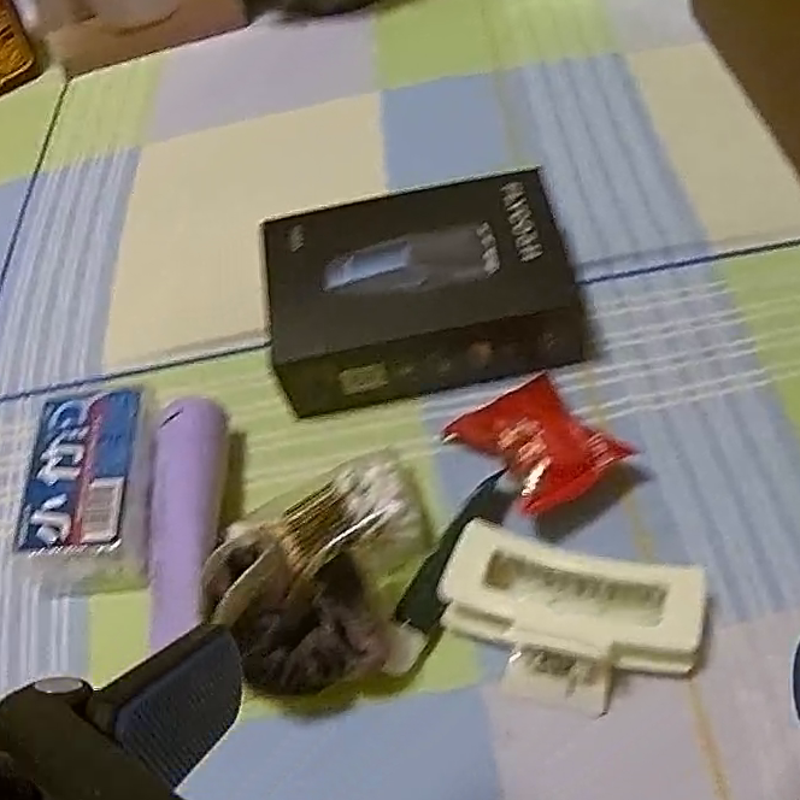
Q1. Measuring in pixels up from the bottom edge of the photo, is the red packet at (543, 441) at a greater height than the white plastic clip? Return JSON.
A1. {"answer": "yes"}

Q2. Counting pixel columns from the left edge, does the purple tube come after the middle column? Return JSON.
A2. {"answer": "no"}

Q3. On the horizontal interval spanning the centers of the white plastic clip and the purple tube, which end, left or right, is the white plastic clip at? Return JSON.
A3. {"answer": "right"}

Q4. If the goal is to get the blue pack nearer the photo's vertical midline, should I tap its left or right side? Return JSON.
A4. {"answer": "left"}

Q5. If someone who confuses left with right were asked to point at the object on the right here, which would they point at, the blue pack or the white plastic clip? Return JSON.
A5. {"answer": "the blue pack"}

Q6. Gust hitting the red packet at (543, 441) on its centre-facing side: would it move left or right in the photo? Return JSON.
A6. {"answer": "right"}

